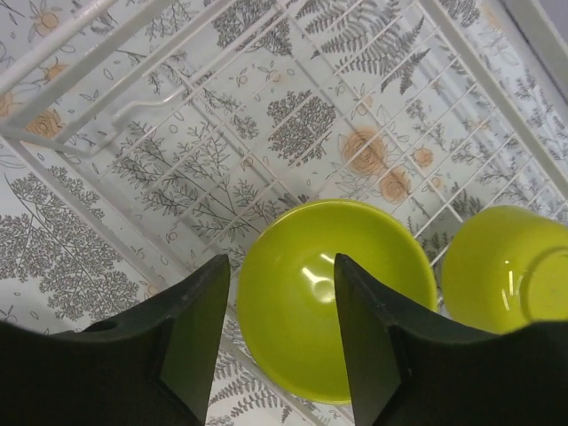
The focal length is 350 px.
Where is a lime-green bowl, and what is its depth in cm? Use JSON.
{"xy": [287, 310], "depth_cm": 22.1}
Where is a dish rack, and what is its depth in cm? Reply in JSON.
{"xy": [257, 108], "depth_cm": 27.9}
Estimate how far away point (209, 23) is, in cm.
26.6
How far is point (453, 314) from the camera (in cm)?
26.9
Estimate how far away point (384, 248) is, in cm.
21.4
